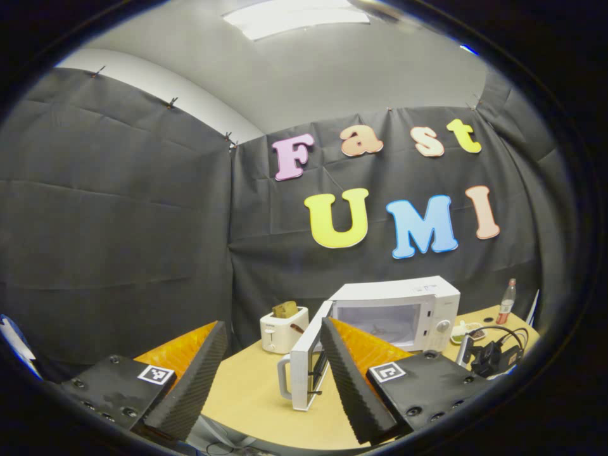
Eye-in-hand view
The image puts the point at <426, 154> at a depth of 0.97 metres.
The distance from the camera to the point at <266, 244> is 1.14 metres.
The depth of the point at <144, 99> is 0.69 metres.
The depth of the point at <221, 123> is 2.16 metres.
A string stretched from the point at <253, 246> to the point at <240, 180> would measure 0.54 metres.
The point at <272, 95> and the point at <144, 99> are 2.07 metres apart.
